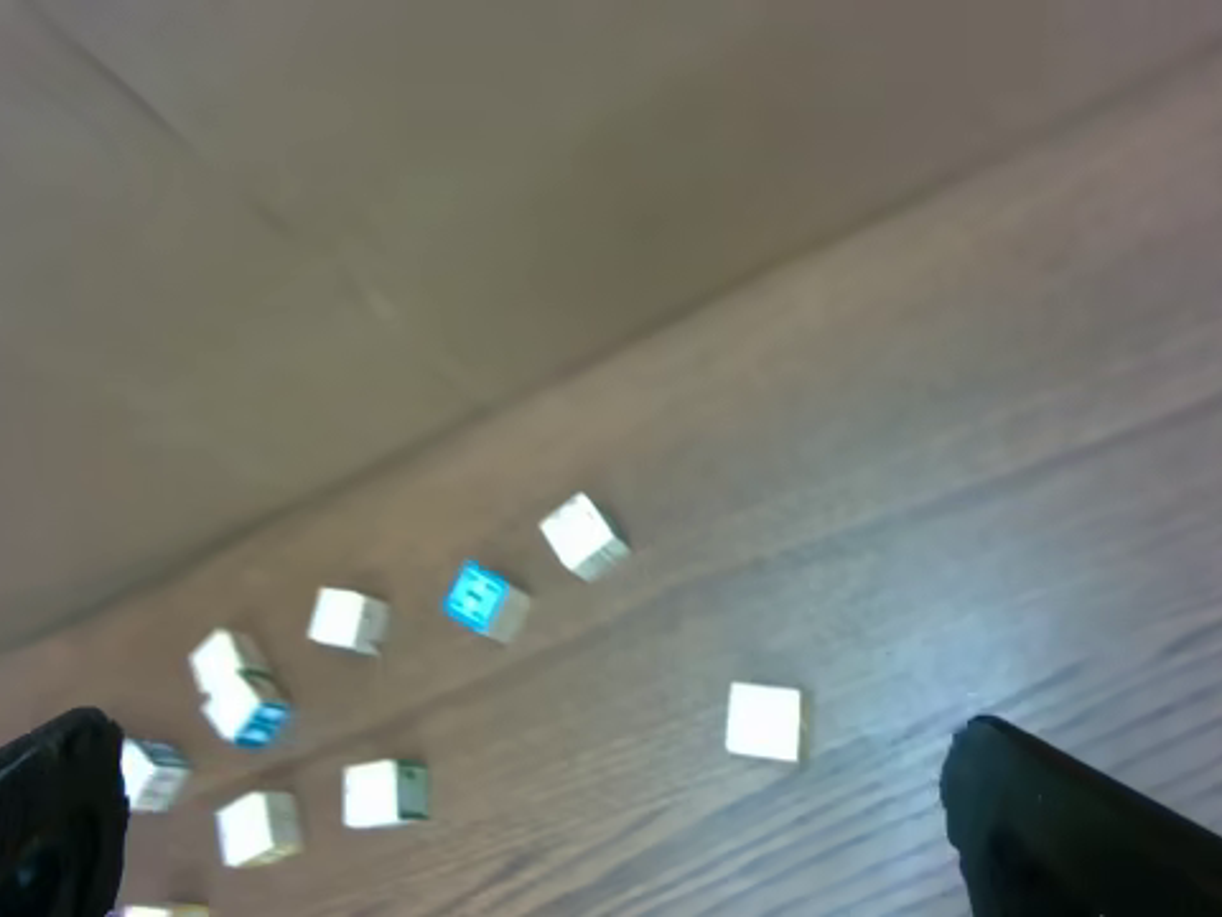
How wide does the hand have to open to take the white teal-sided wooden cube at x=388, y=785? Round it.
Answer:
4 cm
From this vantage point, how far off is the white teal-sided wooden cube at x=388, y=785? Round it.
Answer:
43 cm
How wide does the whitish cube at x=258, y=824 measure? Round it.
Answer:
4 cm
